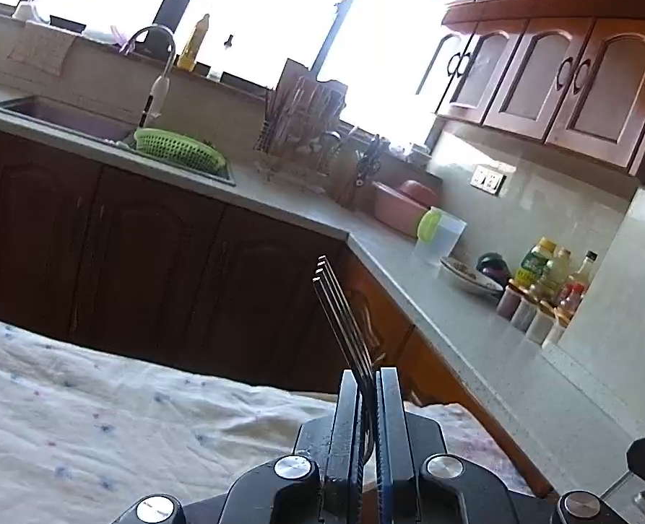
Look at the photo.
Along the viewing axis, point (474, 121) lies beyond point (184, 424) by 0.92 meters.
Going straight from point (249, 56) to point (554, 55) covers 1.16 meters.
Along the camera's viewing axis, point (323, 163) is 1.57 meters out.
Comparing how far point (152, 491) and point (554, 55) are from the camera, the nearer is point (152, 491).
By my estimate, point (249, 56) is 1.67 meters from the camera.
The depth of point (180, 0) is 1.50 meters.
